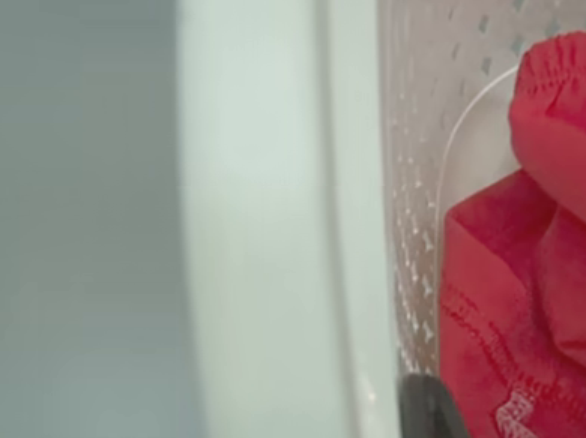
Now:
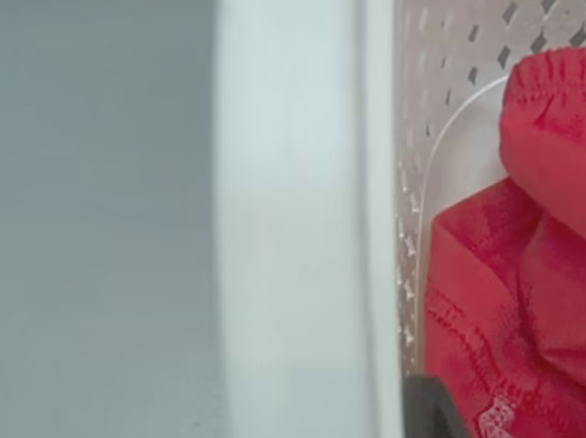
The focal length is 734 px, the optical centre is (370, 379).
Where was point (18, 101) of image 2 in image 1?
out of view
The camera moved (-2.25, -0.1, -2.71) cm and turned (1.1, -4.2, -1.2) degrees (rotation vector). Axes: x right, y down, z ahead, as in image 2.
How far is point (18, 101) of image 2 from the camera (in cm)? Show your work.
Same point in image 1: out of view, so can't triangulate
Depth by eye ≈ 24.8 cm
